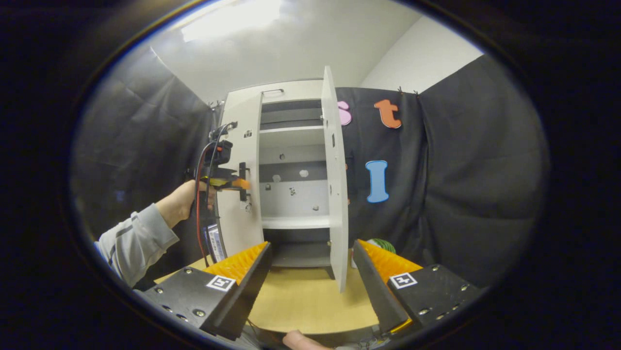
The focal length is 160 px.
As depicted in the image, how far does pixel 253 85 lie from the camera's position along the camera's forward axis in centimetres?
62.2

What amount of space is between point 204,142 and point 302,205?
97.0 centimetres

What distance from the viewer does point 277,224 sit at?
0.626m

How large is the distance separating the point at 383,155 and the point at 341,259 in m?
0.832

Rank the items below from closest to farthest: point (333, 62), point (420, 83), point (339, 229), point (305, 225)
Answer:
point (339, 229) < point (305, 225) < point (420, 83) < point (333, 62)

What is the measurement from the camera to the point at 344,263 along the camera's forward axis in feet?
1.136

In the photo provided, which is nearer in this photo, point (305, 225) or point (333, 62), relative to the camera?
point (305, 225)

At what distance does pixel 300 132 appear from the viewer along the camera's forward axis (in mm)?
668

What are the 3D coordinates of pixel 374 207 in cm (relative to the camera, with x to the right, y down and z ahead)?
(42.2, 22.1, 96.8)

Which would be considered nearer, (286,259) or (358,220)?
(286,259)

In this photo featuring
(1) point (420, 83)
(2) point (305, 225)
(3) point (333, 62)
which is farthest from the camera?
(3) point (333, 62)

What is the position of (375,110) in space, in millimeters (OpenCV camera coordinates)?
(465, -562, 955)

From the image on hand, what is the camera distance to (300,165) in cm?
90.7

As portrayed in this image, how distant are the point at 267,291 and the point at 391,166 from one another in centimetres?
109.0

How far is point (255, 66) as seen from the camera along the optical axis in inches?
56.21

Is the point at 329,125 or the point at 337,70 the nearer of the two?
the point at 329,125

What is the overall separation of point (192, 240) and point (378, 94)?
1877mm

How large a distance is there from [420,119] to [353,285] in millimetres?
1256

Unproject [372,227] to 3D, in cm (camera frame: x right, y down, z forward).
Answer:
(42.4, 38.0, 96.9)

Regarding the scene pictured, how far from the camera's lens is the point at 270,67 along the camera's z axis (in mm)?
1518

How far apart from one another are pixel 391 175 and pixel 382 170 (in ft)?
0.257

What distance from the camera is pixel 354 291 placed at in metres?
0.479

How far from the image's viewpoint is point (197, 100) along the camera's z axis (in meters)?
0.756
